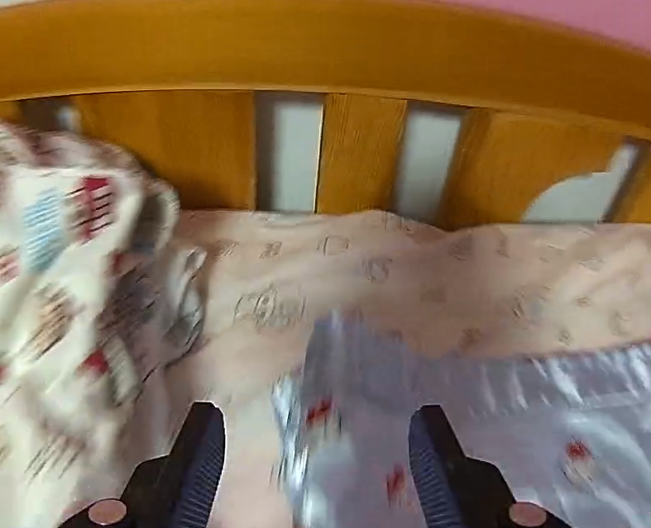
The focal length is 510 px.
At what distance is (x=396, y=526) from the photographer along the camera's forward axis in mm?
199

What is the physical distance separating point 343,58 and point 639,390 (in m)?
0.268

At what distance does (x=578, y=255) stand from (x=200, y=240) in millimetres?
261

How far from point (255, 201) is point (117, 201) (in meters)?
0.138

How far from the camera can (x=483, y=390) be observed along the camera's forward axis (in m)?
0.269

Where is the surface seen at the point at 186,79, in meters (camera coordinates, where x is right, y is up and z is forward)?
(-0.075, 0.100, 0.256)

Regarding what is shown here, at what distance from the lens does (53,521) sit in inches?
5.52

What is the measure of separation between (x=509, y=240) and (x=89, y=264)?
27.0 centimetres

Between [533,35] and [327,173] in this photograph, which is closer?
[533,35]

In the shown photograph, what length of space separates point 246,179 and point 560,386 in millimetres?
226

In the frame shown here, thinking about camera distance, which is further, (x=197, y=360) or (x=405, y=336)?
(x=405, y=336)

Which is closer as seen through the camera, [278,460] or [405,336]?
[278,460]

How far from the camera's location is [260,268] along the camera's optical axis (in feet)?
0.992

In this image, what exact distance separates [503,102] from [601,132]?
77 mm

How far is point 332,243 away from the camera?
31.8cm

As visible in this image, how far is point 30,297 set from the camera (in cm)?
16.8

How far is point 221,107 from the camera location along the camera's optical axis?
27.1 centimetres

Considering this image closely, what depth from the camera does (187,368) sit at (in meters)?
0.241

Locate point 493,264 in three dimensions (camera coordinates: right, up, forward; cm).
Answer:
(11.1, 0.1, 32.5)

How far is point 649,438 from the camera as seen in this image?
0.828 feet

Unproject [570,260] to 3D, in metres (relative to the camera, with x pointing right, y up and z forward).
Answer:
(0.174, 0.004, 0.332)
